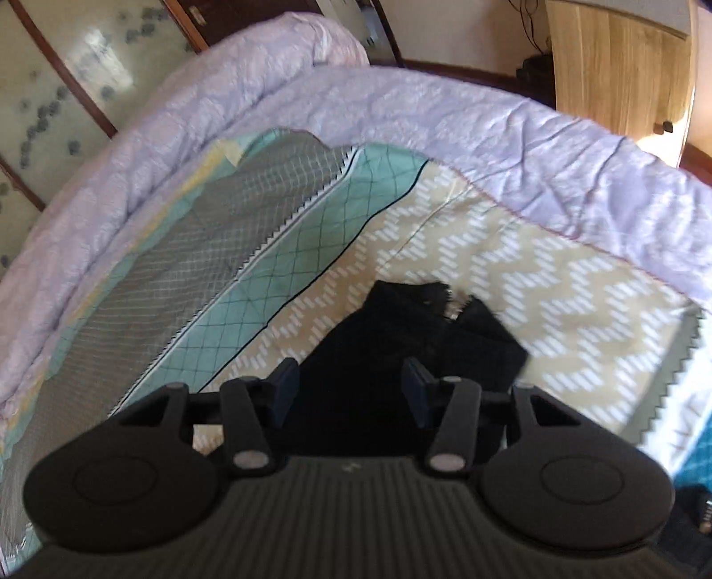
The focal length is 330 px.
Estimate the true distance between the spot @ (414, 339) and the bed @ (578, 146). Report lengths in cm. Tell me briefly.
Close to 24.9 cm.
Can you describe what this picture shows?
A black gripper is held over a bed with a patterned spread and a pale lilac quilt, and a dark piece of fabric lies on the bed in front of it.
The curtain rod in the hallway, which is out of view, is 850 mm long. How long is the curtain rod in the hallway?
The curtain rod in the hallway is 850 mm long.
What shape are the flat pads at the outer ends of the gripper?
Round, like discs
closer to camera: the point at (91, 320) or the bedspread @ (556, 303)? Tell me briefly.
The bedspread @ (556, 303) is closer.
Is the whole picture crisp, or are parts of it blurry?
The picture is somewhat soft, with blur toward the edges.
